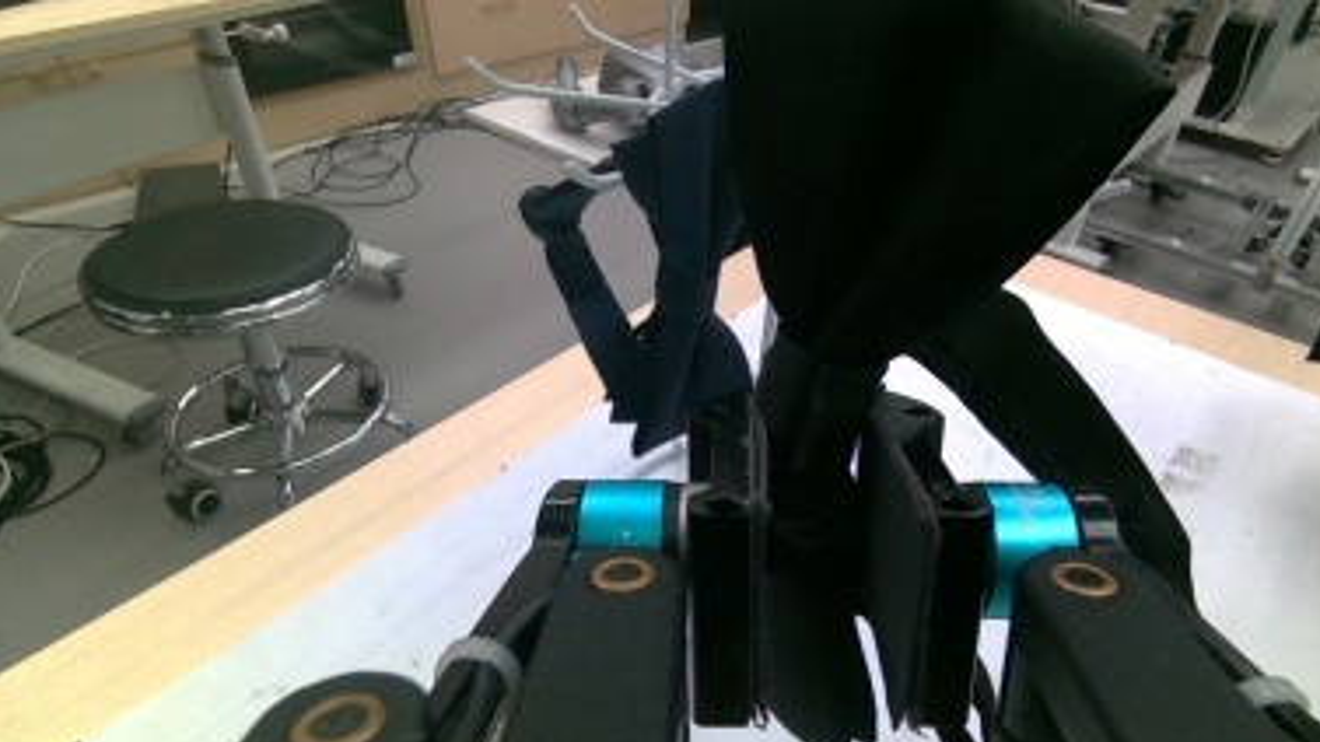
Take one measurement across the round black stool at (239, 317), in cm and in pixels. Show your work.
True span ≈ 39.2 cm
Endpoints: (194, 209), (302, 468)
Span in the image = √((302 − 194)² + (468 − 209)²) = 281 px
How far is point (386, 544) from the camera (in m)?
0.360
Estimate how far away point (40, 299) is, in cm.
158.6
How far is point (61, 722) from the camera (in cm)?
30.4
